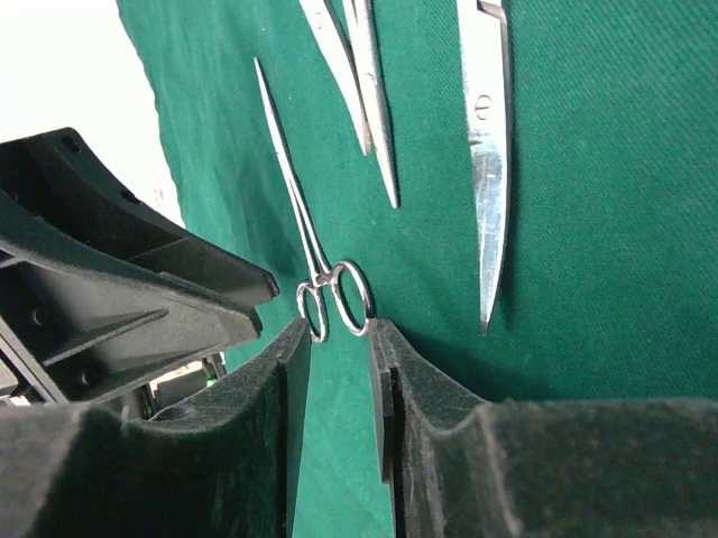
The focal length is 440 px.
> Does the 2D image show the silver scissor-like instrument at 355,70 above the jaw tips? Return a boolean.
True.
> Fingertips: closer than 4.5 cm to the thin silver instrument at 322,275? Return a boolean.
true
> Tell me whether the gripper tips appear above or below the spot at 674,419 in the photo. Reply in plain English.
The gripper tips appear above the spot at 674,419 in the photo.
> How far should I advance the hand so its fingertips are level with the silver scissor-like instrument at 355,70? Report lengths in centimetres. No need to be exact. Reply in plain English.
Around 4 cm forward.
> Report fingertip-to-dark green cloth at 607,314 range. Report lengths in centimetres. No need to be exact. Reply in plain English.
It measures 9 cm.
